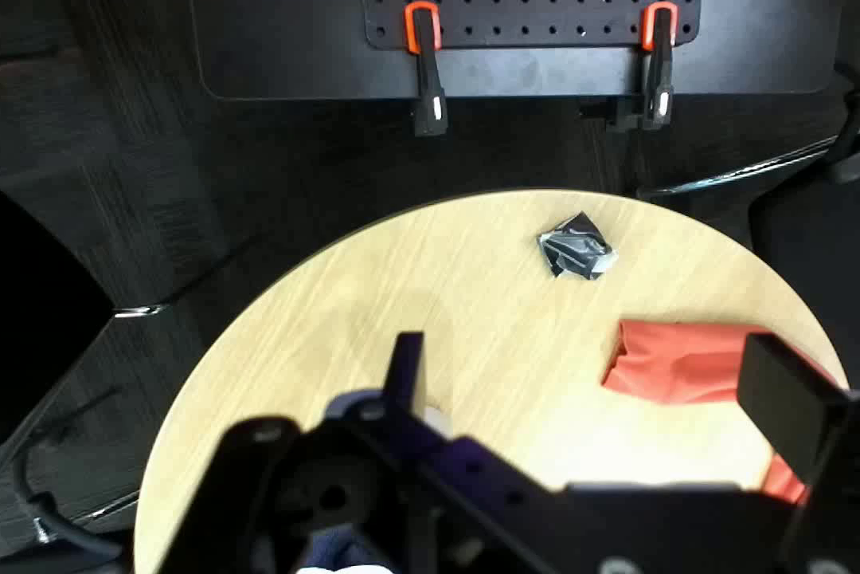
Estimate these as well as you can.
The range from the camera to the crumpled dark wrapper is 61 cm.
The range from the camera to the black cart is 54 cm.
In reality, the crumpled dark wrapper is 6 cm wide.
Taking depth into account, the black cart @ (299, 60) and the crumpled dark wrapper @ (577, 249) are 33 cm apart.
